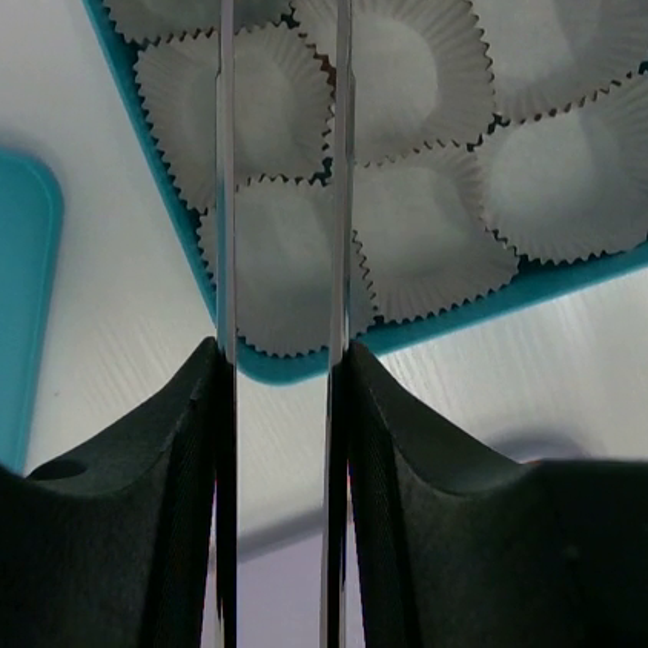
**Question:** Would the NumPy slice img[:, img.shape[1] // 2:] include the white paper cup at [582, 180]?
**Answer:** Yes.

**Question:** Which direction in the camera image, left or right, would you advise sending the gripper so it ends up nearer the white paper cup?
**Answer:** Right.

